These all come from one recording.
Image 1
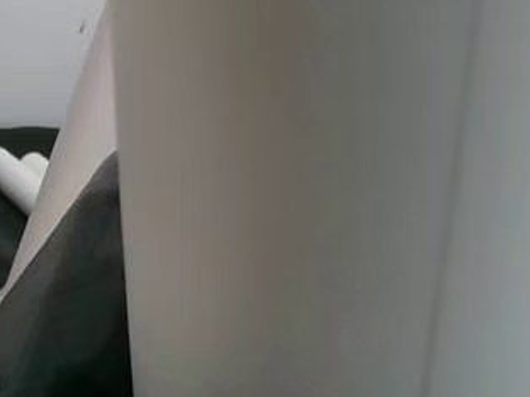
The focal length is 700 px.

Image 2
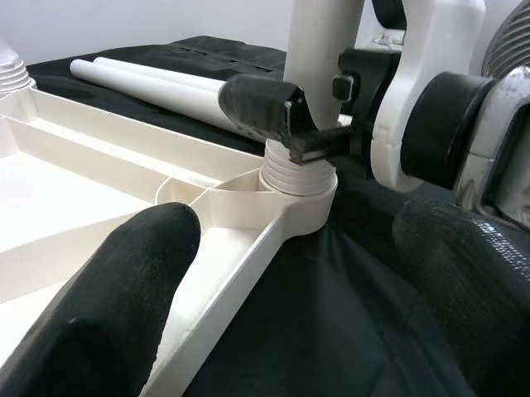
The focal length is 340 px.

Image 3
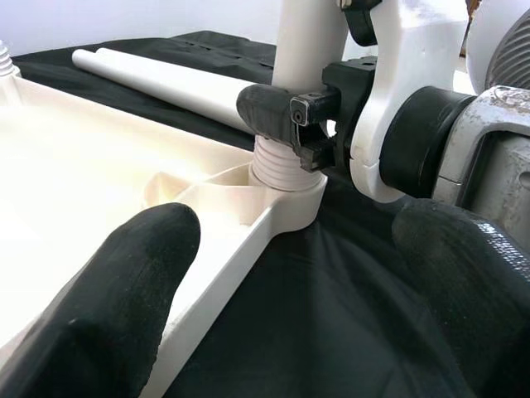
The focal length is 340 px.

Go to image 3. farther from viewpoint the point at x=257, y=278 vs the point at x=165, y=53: the point at x=165, y=53
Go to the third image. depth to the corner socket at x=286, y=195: 19.3 cm
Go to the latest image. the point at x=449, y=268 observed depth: 7.2 cm
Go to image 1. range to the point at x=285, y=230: 5.4 cm
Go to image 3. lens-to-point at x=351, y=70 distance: 13.5 cm
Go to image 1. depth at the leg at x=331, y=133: 5.0 cm
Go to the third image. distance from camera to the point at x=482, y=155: 10.7 cm
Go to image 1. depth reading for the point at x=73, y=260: 6.7 cm
